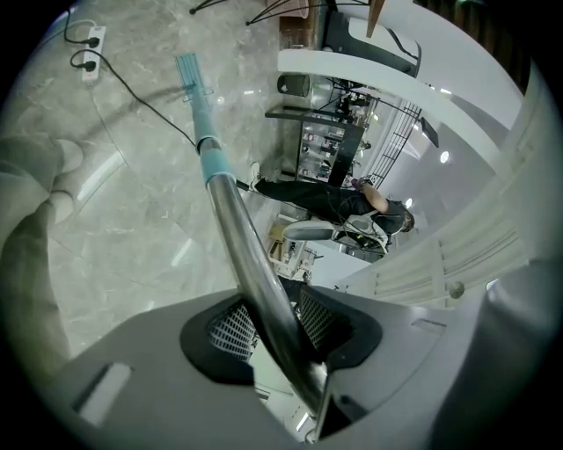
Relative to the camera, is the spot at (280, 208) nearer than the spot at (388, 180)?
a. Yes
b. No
a. Yes
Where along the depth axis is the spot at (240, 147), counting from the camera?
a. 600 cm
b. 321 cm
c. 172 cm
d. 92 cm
d. 92 cm
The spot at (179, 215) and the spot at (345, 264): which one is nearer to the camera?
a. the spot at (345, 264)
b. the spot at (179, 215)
b. the spot at (179, 215)
